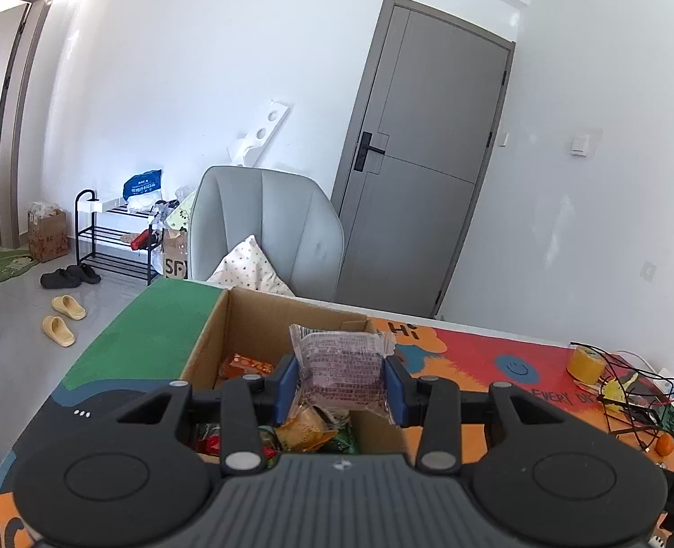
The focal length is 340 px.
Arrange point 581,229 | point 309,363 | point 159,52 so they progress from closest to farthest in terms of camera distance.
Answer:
point 309,363, point 581,229, point 159,52

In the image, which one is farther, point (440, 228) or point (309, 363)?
point (440, 228)

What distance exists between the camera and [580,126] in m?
1.00

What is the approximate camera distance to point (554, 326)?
1054mm

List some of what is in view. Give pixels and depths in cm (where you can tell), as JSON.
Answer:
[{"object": "clear-wrapped snack pack", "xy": [345, 369]}, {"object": "open box", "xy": [211, 338], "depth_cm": 26.7}]

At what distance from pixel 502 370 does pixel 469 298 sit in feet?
4.49

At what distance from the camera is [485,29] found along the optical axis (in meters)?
1.49

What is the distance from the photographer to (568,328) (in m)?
0.98

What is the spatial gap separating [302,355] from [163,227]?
1706mm

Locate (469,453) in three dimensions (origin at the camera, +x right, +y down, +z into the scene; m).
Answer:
(0.143, 0.193, 0.304)

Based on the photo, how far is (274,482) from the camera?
0.05 metres

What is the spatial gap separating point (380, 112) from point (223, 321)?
1.71 meters

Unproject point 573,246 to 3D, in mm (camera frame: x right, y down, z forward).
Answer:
(885, -109, 1025)

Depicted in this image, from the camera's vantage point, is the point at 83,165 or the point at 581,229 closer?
the point at 581,229

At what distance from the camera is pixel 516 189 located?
1.47 meters

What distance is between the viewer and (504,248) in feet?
4.95

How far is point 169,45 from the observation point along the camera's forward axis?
1.47 m

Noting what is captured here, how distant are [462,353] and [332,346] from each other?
0.44 m
